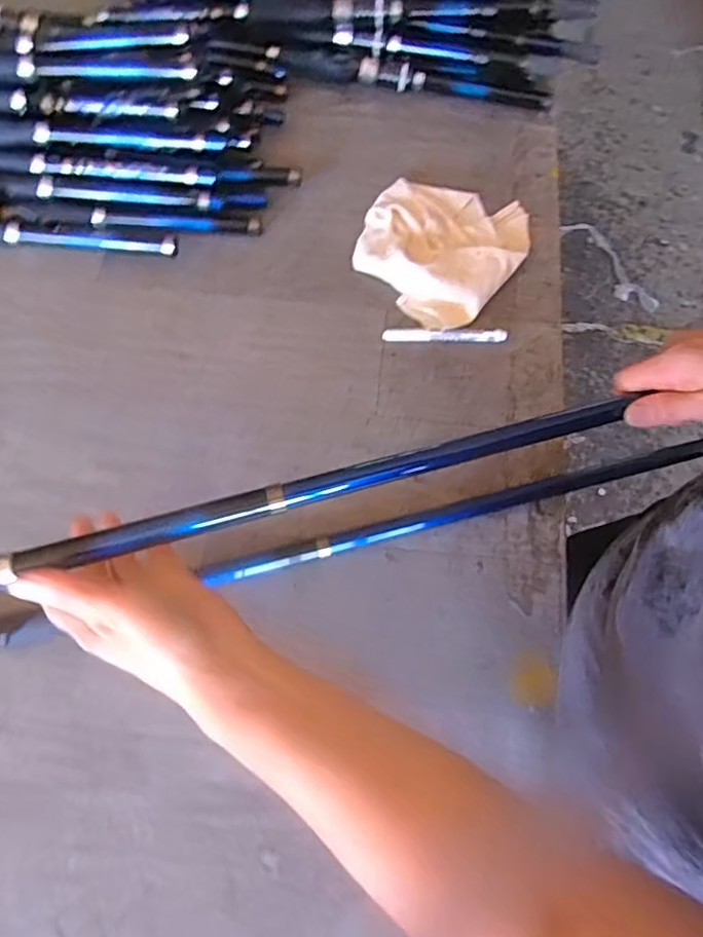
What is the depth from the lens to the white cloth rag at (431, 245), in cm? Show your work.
Opposite edges: (520, 203), (418, 324)
Physical size across the view ≈ 16.8 cm
Size in the image = √((520 − 418)² + (324 − 203)²) = 158 px
Focal length ≈ 590 px
Depth = focal length × physical size / size in the image = 590 × 16.8 / 158 = 62.7 cm
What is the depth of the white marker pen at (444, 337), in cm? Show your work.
Opposite edges: (382, 335), (508, 337)
Physical size across the view ≈ 12.7 cm
Size in the image = √((508 − 382)² + (337 − 335)²) = 126 px
Depth = focal length × physical size / size in the image = 590 × 12.7 / 126 = 59.5 cm
